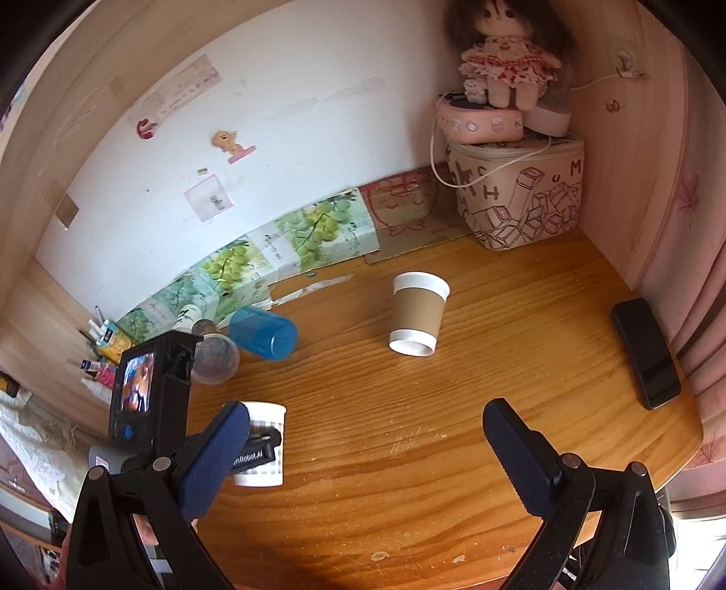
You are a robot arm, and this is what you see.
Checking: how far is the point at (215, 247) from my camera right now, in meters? It's 0.472 meters away.
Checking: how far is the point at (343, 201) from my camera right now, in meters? It's 0.442 meters away.
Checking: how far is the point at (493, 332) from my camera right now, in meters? It's 0.327 meters away.
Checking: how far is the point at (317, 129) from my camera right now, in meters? It's 0.344 meters away.
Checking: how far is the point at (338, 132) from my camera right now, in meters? It's 0.353 meters away.
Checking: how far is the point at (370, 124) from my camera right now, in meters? It's 0.348 meters away.
